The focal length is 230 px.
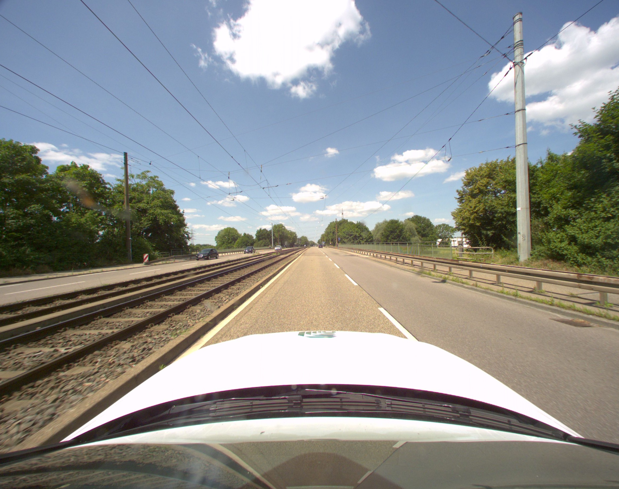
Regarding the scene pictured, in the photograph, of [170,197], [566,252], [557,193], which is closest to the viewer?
[566,252]

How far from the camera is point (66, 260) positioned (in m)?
19.0

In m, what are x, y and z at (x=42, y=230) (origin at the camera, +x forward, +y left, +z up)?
(17.93, 20.99, 0.94)

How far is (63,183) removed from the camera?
21482mm

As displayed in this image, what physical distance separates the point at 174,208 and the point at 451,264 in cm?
3601

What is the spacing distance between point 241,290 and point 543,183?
15.3 m

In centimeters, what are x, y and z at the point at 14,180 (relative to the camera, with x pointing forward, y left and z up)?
(1724, 2230, 458)

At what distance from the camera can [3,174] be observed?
17577mm

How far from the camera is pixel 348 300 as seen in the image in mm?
6211

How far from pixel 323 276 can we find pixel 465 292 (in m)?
5.67

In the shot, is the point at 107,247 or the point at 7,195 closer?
the point at 7,195

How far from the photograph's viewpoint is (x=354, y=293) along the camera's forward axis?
272 inches

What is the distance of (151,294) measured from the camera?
7218mm

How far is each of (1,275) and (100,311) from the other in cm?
1921

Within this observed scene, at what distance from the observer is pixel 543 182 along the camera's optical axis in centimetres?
1167

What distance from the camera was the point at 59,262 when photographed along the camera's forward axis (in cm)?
1885

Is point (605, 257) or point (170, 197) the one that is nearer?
point (605, 257)

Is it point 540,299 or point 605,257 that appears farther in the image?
point 605,257

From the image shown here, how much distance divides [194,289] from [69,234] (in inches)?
775

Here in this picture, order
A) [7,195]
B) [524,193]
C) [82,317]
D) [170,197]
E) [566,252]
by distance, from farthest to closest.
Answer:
[170,197]
[7,195]
[524,193]
[566,252]
[82,317]

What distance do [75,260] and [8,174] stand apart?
7.86m

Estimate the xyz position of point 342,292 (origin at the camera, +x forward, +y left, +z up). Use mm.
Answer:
(7143, -897, -1509)

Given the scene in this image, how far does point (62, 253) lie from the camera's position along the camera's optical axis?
61.8ft
